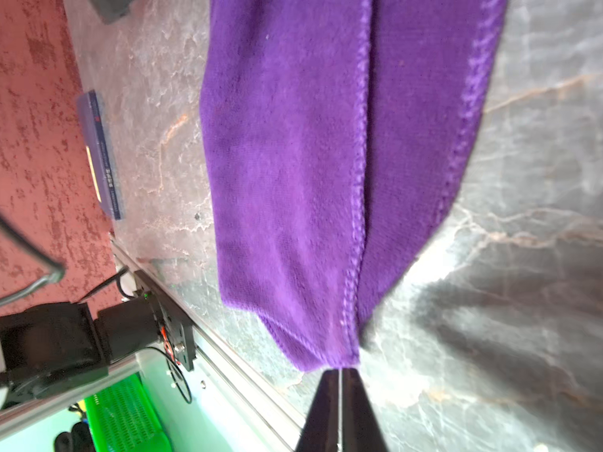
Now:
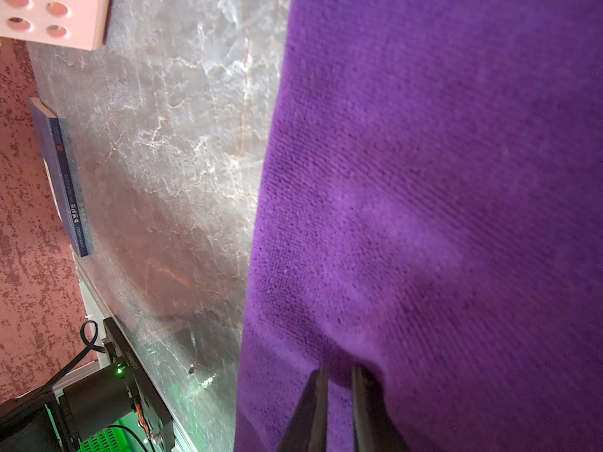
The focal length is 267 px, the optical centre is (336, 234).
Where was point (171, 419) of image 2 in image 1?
[190, 322]
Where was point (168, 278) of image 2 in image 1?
[174, 137]
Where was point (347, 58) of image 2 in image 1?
out of view
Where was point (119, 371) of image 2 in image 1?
[145, 297]
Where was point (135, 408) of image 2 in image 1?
[160, 333]
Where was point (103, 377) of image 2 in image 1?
[132, 304]
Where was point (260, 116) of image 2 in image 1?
out of view
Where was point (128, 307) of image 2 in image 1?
[151, 231]
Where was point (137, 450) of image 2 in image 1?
[169, 427]
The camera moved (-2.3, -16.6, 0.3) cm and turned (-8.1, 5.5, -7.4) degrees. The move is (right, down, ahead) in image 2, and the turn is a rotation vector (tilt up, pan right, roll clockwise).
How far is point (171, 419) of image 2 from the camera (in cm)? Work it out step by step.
In image 1: (190, 322)
Lens distortion: small, but non-square pixels can throw off triangulation
Depth ≈ 30.2 cm
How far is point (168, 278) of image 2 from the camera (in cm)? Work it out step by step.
In image 1: (174, 137)
Lens distortion: small, but non-square pixels can throw off triangulation
Depth ≈ 20.9 cm
